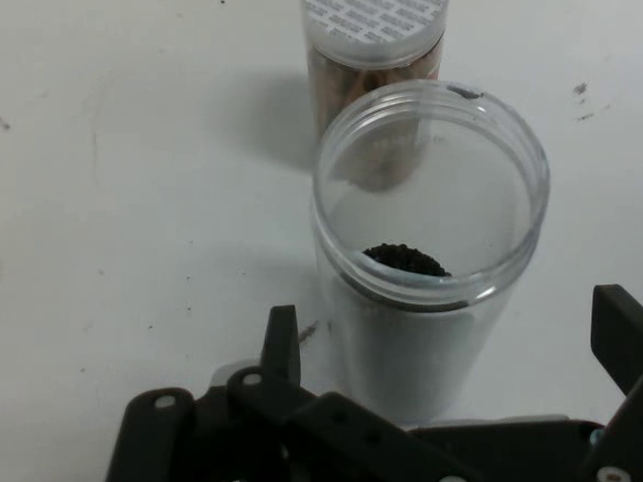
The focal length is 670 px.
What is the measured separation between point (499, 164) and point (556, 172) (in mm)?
215

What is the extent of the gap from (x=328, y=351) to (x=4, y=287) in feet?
0.58

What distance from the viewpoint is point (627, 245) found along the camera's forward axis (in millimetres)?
349

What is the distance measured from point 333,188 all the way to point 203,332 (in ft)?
0.63

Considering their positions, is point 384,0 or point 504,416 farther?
point 504,416

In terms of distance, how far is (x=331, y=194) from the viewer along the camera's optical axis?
171 mm

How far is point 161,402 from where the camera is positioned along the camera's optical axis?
0.421 ft

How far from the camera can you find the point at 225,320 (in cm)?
34.5

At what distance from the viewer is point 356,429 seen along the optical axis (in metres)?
0.11

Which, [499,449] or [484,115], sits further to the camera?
[484,115]

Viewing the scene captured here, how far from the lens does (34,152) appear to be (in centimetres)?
39.6

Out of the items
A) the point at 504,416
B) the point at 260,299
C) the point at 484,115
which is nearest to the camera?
the point at 484,115

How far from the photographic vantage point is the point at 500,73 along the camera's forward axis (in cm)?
40.1

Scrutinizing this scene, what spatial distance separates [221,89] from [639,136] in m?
0.24

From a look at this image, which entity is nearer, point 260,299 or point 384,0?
point 384,0

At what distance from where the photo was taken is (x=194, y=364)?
33.6 cm

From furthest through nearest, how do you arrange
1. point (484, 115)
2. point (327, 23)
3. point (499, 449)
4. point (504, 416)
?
point (504, 416)
point (327, 23)
point (484, 115)
point (499, 449)

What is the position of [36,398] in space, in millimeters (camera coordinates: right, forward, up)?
(-140, 334, -78)

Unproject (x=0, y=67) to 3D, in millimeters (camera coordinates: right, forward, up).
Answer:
(-201, 425, 109)

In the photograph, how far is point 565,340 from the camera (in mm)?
329

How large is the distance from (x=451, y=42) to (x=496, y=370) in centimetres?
20.6

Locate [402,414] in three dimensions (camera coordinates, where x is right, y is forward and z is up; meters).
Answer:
(0.036, 0.298, -0.077)

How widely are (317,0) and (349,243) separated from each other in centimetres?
14.7
